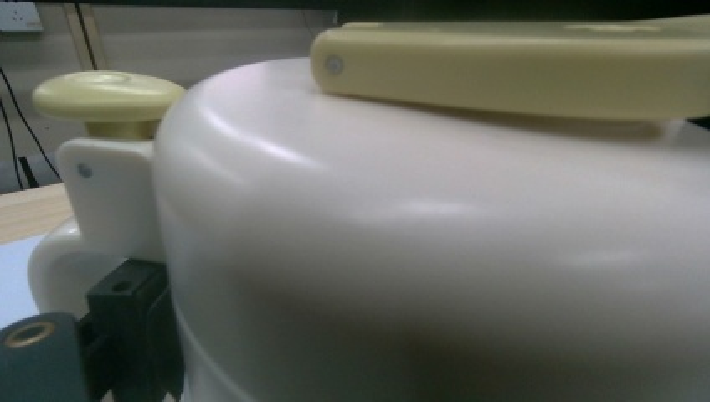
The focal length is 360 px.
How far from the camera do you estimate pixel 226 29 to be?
1.269 metres

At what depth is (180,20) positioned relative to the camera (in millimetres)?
1177

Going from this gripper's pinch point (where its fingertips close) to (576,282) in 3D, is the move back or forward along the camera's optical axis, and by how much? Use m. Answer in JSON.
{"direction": "back", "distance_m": 0.072}

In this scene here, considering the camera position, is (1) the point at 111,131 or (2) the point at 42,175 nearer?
(1) the point at 111,131

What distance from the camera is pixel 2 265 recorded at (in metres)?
0.195

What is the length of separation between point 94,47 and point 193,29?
29.6 cm

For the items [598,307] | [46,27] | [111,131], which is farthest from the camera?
[46,27]

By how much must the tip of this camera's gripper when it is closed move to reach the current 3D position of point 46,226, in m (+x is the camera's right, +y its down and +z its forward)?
(-0.231, 0.011, 0.145)

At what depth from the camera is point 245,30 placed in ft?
4.292

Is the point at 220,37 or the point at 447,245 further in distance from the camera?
the point at 220,37

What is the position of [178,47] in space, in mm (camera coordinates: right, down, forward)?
(-594, -516, 1212)

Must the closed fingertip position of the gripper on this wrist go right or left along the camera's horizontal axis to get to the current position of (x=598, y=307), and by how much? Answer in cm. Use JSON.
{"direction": "right", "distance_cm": 1.8}

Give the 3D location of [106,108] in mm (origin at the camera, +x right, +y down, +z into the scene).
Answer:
(-49, -18, 71)

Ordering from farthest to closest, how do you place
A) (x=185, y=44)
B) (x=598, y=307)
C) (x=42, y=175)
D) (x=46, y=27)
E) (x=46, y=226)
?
(x=42, y=175) → (x=185, y=44) → (x=46, y=27) → (x=46, y=226) → (x=598, y=307)

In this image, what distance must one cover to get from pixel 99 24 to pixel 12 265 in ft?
3.821

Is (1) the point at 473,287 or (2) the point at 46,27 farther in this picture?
(2) the point at 46,27

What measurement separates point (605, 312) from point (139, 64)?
1415 mm

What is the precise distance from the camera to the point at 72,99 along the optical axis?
0.071 metres

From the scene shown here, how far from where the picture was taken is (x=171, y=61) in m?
1.218

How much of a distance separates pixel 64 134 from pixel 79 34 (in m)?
0.312

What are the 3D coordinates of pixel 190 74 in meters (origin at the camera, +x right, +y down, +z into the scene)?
(-0.582, -0.446, 1.272)

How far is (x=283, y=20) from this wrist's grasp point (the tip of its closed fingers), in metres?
1.465

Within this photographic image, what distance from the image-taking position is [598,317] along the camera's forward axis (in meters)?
0.041

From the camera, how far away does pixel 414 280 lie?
44 mm

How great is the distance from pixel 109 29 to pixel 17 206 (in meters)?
1.070

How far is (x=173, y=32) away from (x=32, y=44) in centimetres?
36.7

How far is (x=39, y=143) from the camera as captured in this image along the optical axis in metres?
1.092
